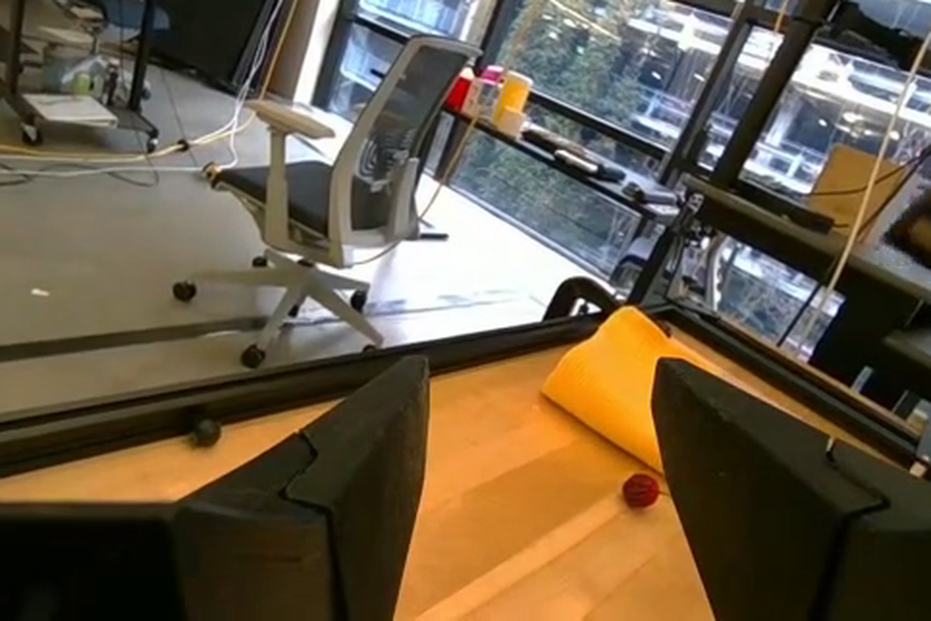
Q: Estimate how far the folded orange cloth at x=621, y=380 sits to the left or right of the gripper tips. (Unit: centimeters)
A: 9.7 cm right
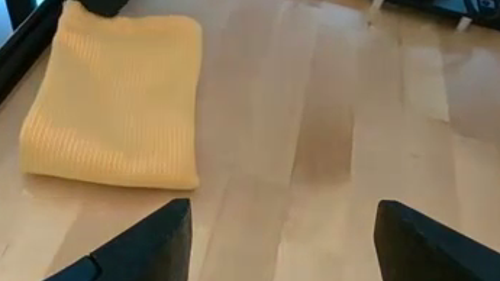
Q: Estimate how far the folded orange cloth at x=119, y=102 sits to the left or right of the gripper tips. (Unit: centimeters)
A: 10.6 cm left
